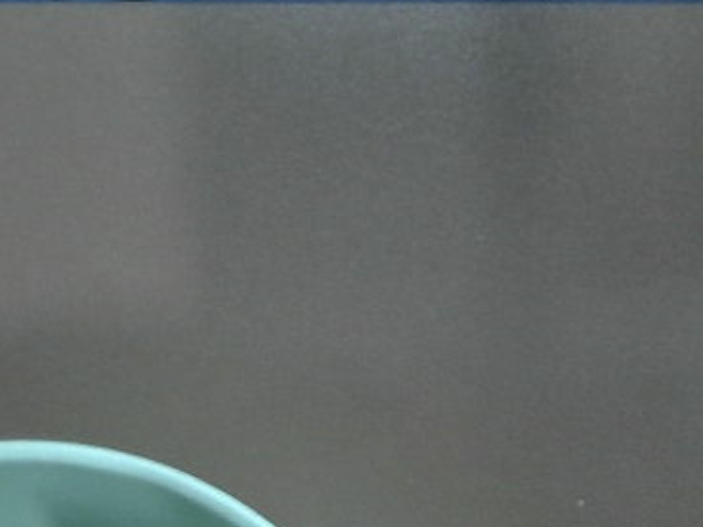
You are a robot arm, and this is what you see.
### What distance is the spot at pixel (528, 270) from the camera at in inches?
7.3 inches

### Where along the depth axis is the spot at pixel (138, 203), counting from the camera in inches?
7.6 inches

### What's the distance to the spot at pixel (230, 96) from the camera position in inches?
7.7 inches

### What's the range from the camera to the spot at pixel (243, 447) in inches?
7.2 inches

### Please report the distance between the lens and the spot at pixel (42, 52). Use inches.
7.8 inches

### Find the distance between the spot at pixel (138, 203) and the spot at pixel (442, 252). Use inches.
2.6 inches

